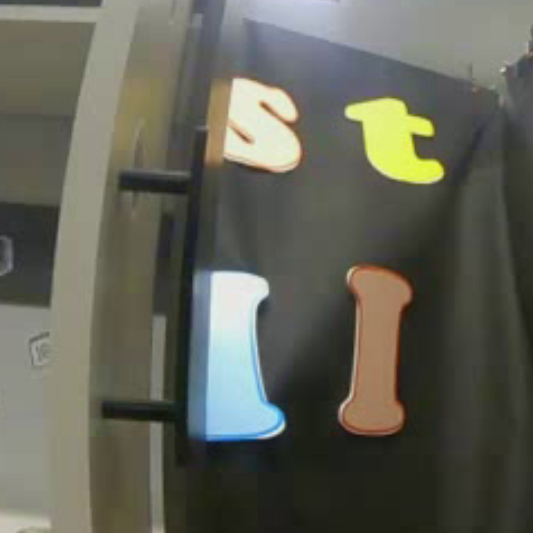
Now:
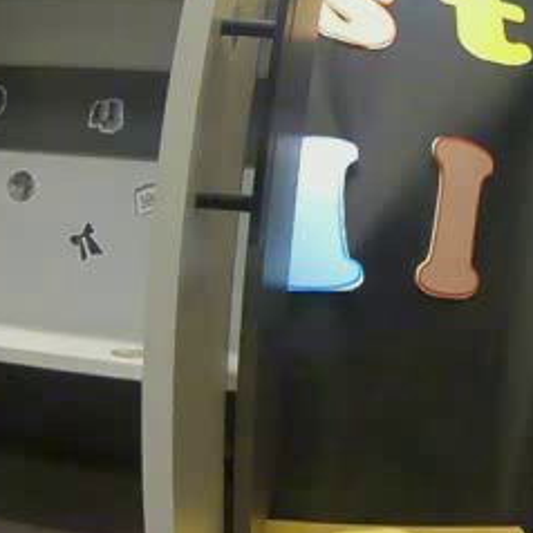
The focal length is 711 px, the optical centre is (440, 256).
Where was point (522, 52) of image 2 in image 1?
[433, 169]
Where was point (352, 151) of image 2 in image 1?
[263, 286]
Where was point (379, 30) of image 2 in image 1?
[283, 150]
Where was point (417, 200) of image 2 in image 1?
[334, 335]
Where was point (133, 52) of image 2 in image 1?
[20, 183]
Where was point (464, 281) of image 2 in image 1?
[389, 415]
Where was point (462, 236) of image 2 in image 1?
[384, 369]
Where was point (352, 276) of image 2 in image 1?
[272, 422]
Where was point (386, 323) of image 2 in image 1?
[311, 470]
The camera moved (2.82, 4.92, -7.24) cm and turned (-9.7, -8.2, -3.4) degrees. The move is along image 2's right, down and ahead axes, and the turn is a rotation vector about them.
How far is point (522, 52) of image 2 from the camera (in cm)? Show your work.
Same point in image 1: (433, 169)
Lens distortion: too large to triangulate
Depth ~ 134.2 cm
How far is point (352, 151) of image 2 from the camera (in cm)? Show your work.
Same point in image 1: (263, 286)
Lens distortion: too large to triangulate
Depth ~ 112.6 cm
